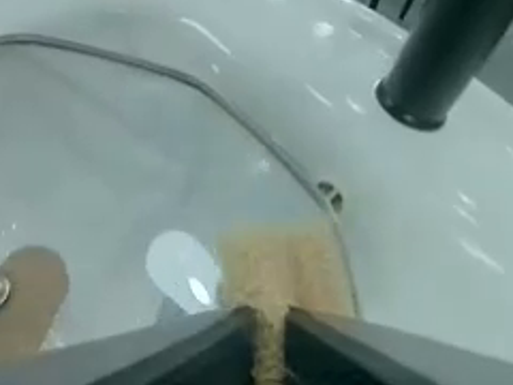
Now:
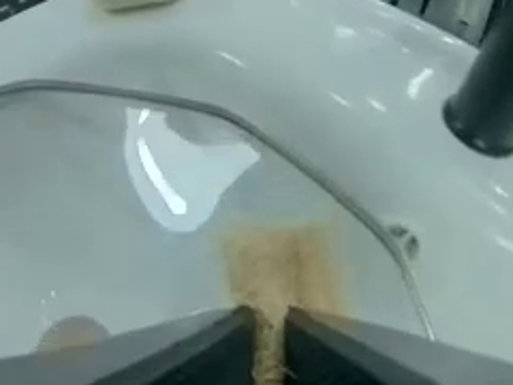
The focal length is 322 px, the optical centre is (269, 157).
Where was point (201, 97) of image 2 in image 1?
[167, 60]
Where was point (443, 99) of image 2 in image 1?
[379, 78]
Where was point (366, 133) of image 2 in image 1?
[308, 101]
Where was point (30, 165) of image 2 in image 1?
[6, 111]
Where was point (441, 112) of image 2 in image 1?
[375, 90]
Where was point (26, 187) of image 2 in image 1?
[0, 131]
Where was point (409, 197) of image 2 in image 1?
[340, 159]
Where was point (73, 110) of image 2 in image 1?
[50, 63]
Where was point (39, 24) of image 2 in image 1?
out of view
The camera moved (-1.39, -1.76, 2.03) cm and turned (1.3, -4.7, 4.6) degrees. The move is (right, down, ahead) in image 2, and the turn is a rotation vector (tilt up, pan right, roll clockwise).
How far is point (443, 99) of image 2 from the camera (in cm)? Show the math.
Match in image 1: (379, 78)
Lens distortion: too large to triangulate
Depth by eye ≈ 15.9 cm
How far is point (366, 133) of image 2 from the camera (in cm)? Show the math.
Match in image 1: (308, 101)
Lens distortion: small
With the camera's turn undone = (308, 101) rotated by (-1.3, 4.7, -4.6) degrees = (331, 104)
Shift in x = 331 - 366 = -35 px
Pixels from centre = 331 - 269 = 62 px
Depth = (focal length * move right - pixels from centre * move ahead) / shift = (322 * (-1.39) - 62 * 2.03) / (-35) = (-447.58 - 125.86) / (-35) = -573.44 / (-35) = 16.4 cm
